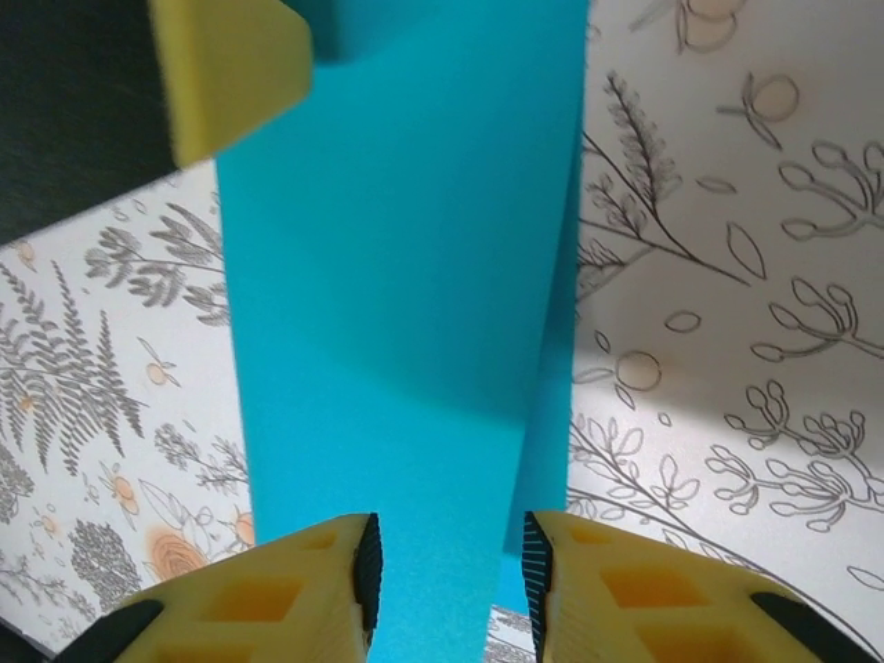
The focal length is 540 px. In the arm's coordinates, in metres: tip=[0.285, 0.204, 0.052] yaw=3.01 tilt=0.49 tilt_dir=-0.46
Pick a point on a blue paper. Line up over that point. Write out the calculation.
Blue paper: pixel (394, 210)
Spot straight below the gripper: (529, 435)
Offset right in the picture: about -0.034 m
Offset up in the picture: about 0.052 m
Picture right, in the arm's axes = (cos(yaw), sin(yaw)) = (cos(3.01), sin(3.01)) = (-0.991, 0.131)
Picture up, in the arm's axes = (-sin(yaw), cos(yaw)) = (-0.131, -0.991)
Move = offset right * picture right + offset up * picture up = -0.034 * (-0.991, 0.131) + 0.052 * (-0.131, -0.991) = (0.027, -0.056) m
New position = tip + move = (0.285, 0.204) + (0.027, -0.056) = (0.312, 0.148) m
Length of the move = sqrt(0.027^2 + (-0.056)^2) = 0.062 m
Lined up before moving (within 0.02 m)? 0.062 >= 0.02, so no
